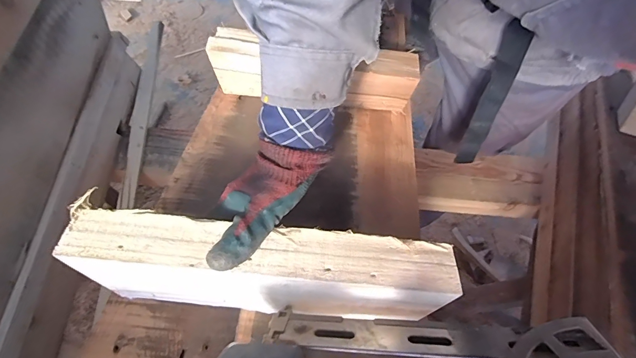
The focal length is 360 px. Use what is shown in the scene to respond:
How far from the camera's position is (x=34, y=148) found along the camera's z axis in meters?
0.549

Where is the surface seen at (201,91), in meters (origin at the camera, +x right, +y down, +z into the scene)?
(-0.523, -0.393, 1.601)

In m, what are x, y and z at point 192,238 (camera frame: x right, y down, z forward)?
(-0.111, 0.052, 0.315)

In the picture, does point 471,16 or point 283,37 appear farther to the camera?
point 471,16

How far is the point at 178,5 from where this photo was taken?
6.422 ft

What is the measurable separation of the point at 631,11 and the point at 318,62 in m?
0.202

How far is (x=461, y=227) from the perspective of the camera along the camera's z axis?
1289mm

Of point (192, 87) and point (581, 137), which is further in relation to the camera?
point (192, 87)

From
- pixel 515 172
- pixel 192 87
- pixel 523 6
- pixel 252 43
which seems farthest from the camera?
pixel 192 87

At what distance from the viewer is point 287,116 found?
32.0 cm

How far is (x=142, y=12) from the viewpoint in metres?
1.895

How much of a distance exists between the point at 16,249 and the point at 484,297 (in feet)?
2.955

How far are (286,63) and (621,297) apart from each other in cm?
44.8

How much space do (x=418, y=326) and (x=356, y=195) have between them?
19.2 centimetres

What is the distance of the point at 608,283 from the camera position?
1.407 ft

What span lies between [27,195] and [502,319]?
3.573 feet

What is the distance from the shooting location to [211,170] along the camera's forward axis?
47.0 centimetres

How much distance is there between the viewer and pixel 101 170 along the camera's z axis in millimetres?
683

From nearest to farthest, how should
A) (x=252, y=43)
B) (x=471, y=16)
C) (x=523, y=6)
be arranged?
(x=523, y=6) → (x=471, y=16) → (x=252, y=43)

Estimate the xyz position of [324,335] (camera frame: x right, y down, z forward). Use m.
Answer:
(0.005, 0.130, 0.298)

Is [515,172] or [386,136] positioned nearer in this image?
[386,136]

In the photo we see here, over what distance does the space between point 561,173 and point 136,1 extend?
2177 millimetres

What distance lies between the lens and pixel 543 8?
0.256 metres
